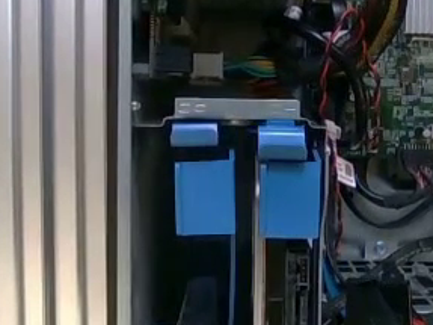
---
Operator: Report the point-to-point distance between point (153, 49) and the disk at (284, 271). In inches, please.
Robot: 3.7 inches
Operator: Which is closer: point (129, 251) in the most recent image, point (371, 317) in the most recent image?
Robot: point (371, 317) in the most recent image
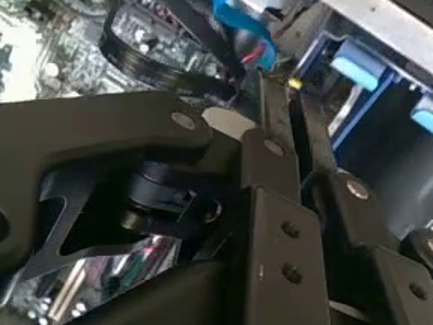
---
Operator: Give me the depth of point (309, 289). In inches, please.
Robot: 3.3 inches
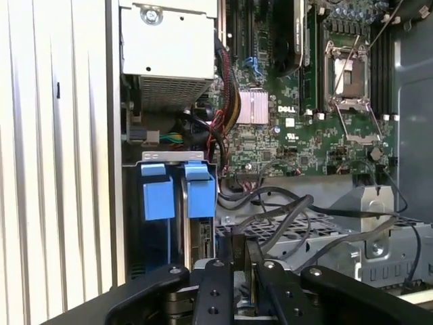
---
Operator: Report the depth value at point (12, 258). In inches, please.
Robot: 11.8 inches
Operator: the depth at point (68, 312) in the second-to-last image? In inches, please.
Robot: 18.3 inches
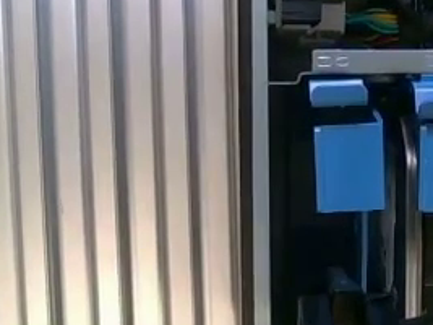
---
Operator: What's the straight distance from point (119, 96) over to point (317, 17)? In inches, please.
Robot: 6.8 inches
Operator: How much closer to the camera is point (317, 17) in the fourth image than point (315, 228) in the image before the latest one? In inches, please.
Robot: 5.0 inches
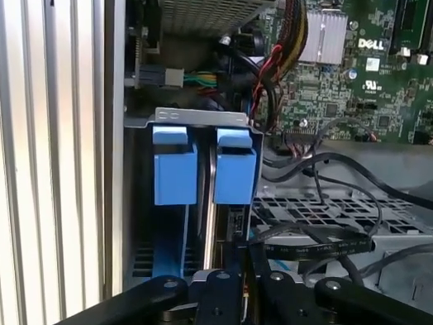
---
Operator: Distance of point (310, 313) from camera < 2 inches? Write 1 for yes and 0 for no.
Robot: 0
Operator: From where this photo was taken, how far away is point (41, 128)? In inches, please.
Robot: 11.6 inches
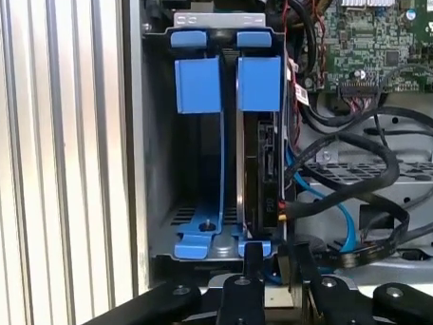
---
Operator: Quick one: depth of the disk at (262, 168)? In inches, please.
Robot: 7.4 inches
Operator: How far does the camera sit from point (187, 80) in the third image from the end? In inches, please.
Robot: 13.8 inches
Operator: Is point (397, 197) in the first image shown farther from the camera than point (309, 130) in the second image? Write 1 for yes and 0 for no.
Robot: 1
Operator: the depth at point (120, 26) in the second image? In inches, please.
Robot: 13.9 inches
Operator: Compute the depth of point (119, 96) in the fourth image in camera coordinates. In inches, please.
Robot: 13.9 inches
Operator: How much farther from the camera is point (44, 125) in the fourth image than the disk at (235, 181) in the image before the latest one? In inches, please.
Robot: 7.6 inches
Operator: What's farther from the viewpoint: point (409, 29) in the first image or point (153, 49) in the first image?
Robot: point (409, 29) in the first image
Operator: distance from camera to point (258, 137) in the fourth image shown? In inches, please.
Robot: 6.9 inches
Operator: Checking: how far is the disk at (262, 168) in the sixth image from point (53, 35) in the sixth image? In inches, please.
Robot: 10.0 inches
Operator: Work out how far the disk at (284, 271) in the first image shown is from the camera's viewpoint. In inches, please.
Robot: 8.4 inches
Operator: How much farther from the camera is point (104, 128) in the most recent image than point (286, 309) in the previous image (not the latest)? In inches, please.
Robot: 10.2 inches
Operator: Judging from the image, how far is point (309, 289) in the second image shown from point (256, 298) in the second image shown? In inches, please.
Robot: 0.4 inches
